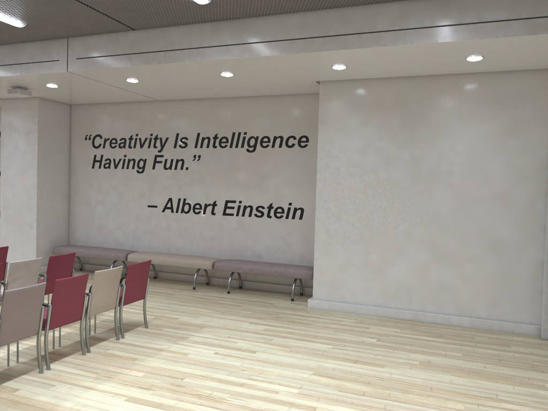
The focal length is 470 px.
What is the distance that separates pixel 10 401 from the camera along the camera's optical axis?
3948 millimetres

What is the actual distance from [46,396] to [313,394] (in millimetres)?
2310

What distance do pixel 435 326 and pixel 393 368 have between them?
6.21ft

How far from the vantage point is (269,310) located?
7.16m

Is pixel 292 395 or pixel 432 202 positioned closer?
pixel 292 395

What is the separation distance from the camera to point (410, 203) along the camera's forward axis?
22.5 feet

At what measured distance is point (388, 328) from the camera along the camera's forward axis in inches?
252

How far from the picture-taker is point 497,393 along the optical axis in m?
4.41

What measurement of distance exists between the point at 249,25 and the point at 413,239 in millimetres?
3711

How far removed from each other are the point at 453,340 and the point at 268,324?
2383 mm

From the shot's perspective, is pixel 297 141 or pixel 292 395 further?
pixel 297 141

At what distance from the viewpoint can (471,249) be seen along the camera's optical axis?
658cm

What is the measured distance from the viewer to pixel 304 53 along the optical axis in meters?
5.81

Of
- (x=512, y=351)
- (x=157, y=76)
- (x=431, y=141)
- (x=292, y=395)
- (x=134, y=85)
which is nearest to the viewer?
(x=292, y=395)

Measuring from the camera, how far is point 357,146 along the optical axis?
711cm

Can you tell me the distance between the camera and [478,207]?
21.4 ft

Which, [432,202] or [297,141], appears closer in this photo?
[432,202]

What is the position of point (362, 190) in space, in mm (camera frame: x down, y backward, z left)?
(-227, -7102, -1317)

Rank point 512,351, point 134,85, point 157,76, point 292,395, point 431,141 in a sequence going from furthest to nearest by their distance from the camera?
point 134,85, point 157,76, point 431,141, point 512,351, point 292,395

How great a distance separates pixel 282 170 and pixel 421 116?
265 cm

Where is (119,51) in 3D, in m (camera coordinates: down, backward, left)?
(-2.21, -6.77, 2.21)

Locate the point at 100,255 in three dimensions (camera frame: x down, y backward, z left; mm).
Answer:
(953, -9223, 3375)

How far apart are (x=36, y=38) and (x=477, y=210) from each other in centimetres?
693
